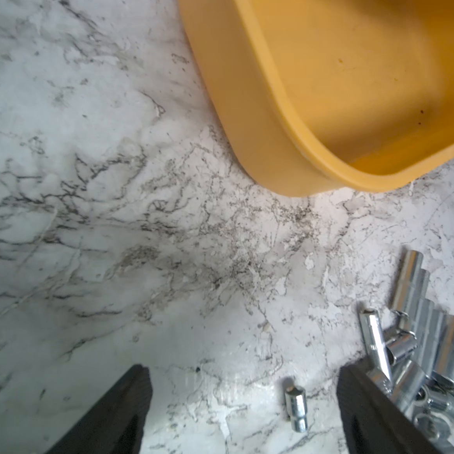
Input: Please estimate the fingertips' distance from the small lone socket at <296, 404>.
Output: Roughly 6.6 cm.
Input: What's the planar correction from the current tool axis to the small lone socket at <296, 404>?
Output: Right 3.1 cm, down 5.3 cm.
